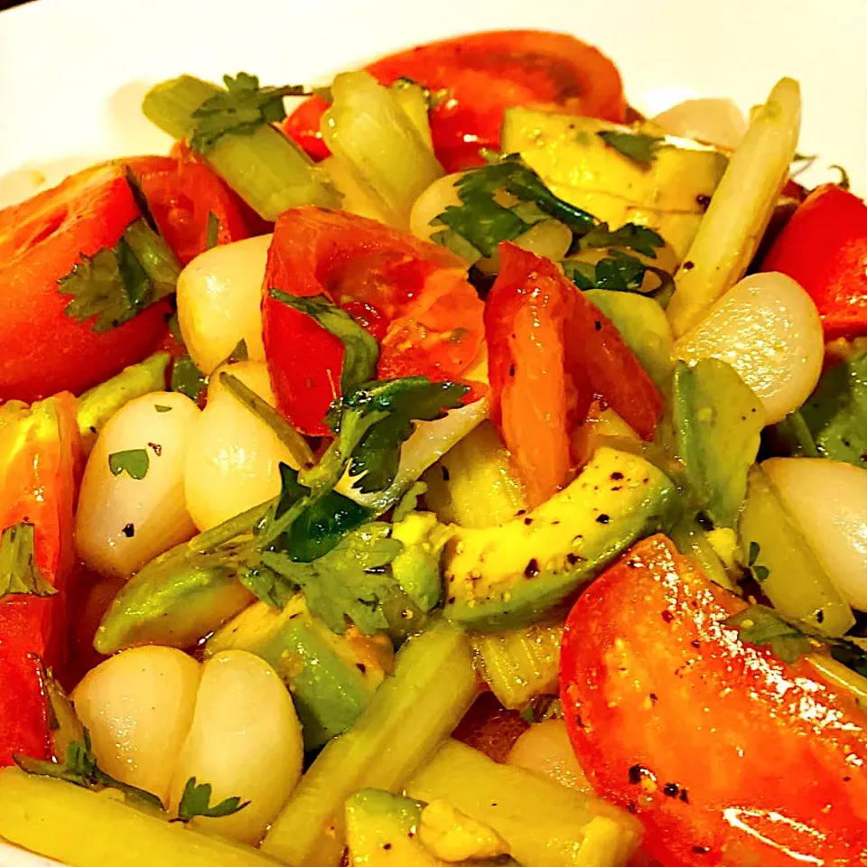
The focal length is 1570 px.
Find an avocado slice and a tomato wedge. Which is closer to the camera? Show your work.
Avocado slice: at (554, 543), depth ≈ 19.8 cm
Tomato wedge: at (488, 87), depth ≈ 27.5 cm
Depths: 19.8 < 27.5
Closer: avocado slice
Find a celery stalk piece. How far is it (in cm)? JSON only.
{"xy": [739, 209], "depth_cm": 23.0}
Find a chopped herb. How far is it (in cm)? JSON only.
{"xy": [84, 772], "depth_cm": 19.4}
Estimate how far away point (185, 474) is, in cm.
21.9
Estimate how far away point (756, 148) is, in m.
0.23
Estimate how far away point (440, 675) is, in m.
0.20
